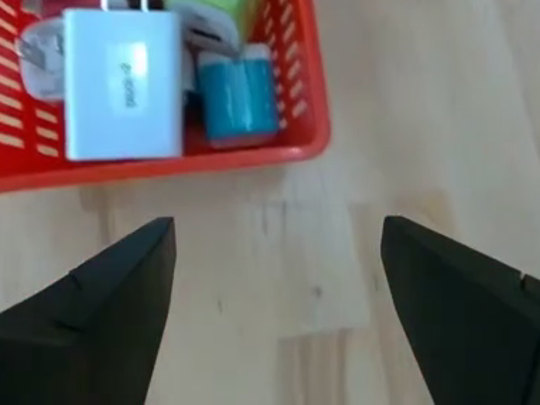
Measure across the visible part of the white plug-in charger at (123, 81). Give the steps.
True span: about 4.4 cm
Edge pixels: (123, 10), (125, 158)
Span in the image = sqrt((125 - 123)^2 + (158 - 10)^2) = 148 px
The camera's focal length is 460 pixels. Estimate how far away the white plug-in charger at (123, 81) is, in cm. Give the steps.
Depth = focal length * true span / span in the image = 460 * 4.4 / 148 = 13.7 cm
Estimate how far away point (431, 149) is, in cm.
19.3
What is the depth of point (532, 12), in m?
0.20
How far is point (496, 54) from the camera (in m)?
0.20
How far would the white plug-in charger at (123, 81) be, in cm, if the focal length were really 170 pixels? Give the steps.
Depth = focal length * true span / span in the image = 170 * 4.4 / 148 = 5.1 cm
